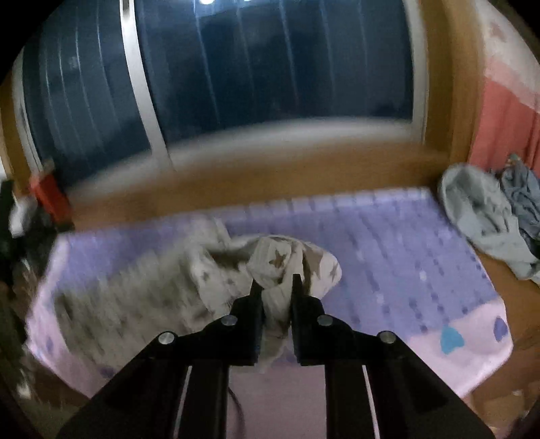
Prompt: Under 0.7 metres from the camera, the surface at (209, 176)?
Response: Yes.

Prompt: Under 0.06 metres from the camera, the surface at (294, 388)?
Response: No.

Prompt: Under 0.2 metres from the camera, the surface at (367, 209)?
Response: No.

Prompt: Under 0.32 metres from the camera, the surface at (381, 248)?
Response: Yes.

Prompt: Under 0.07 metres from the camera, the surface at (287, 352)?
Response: No.

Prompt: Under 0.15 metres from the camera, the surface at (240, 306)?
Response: Yes.

